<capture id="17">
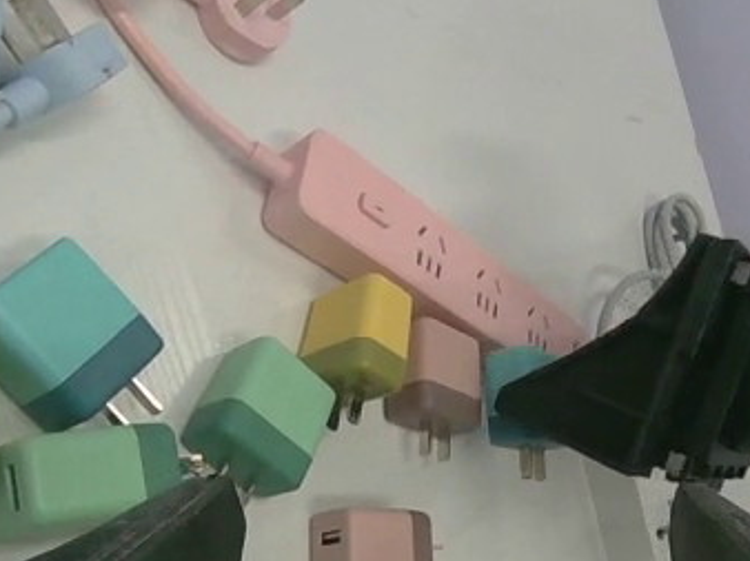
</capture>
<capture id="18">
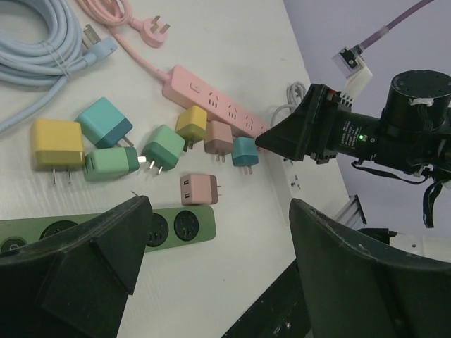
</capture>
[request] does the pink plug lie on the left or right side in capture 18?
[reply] Left
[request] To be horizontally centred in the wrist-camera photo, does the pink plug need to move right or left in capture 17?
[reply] Right
